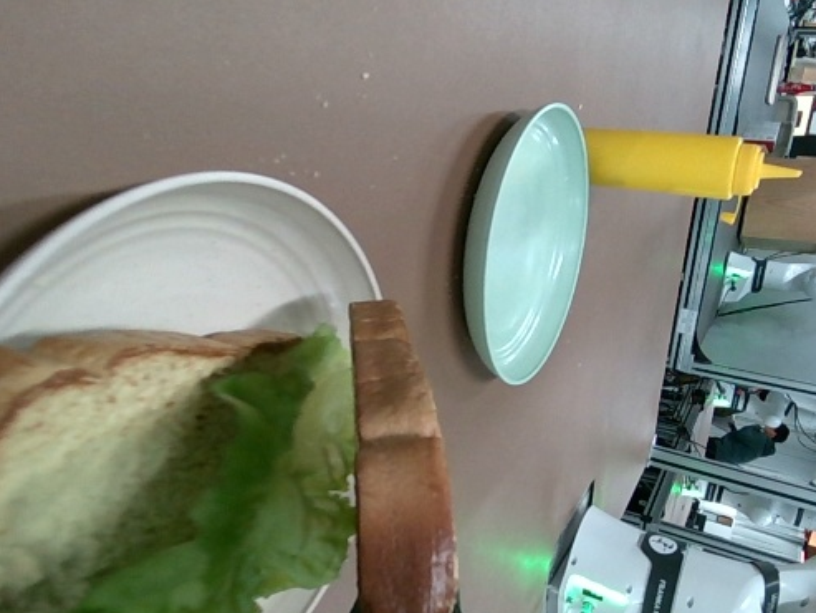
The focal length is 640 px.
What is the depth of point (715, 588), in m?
0.815
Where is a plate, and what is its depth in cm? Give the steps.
Pixel: (525, 236)
Edge pixels: (500, 376), (550, 104)
Span in the image = sqrt((550 - 500)^2 + (376 - 104)^2) = 277 px
Actual span ≈ 19.1 cm
Distance from the camera = focal length * actual span / span in the image = 640 * 19.1 / 277 = 44.1 cm
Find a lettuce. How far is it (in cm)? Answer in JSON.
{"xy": [275, 517], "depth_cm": 19.6}
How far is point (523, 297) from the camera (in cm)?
50.9
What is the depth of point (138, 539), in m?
0.181
